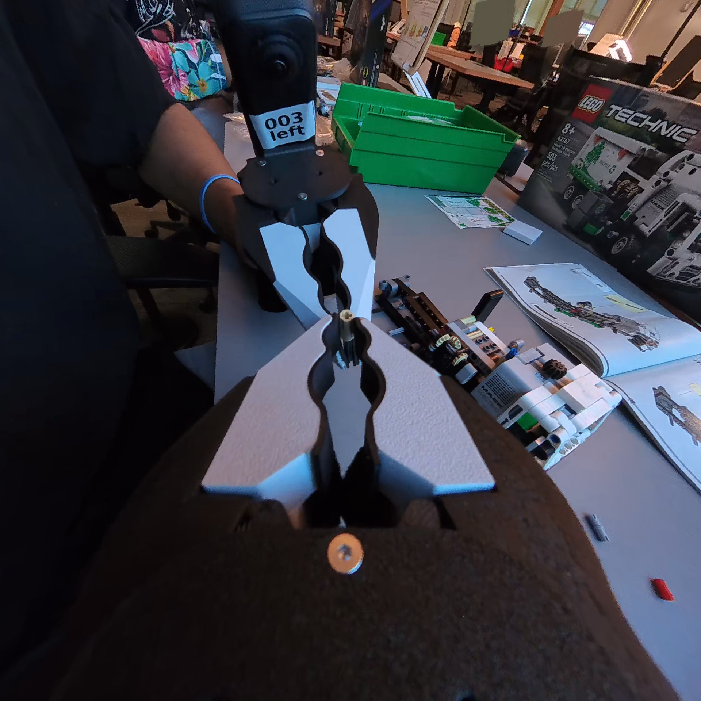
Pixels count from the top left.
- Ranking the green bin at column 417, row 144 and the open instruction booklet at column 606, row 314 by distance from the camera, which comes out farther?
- The green bin.
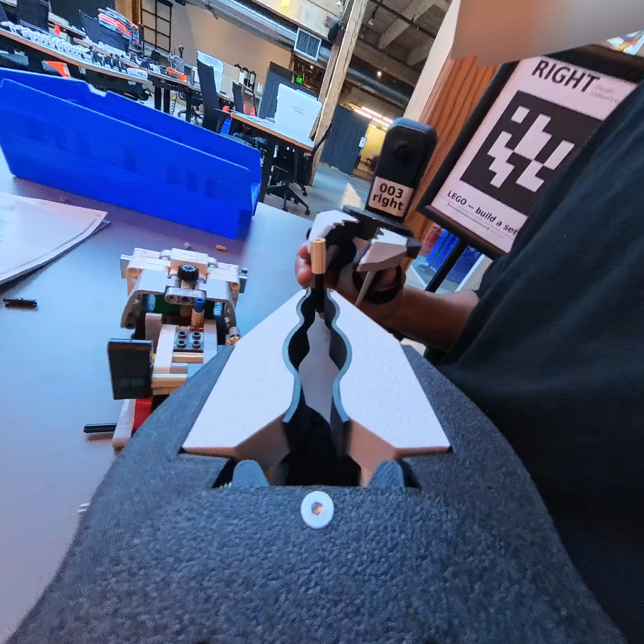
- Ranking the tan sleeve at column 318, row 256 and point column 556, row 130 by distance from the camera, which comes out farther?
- Point column 556, row 130.
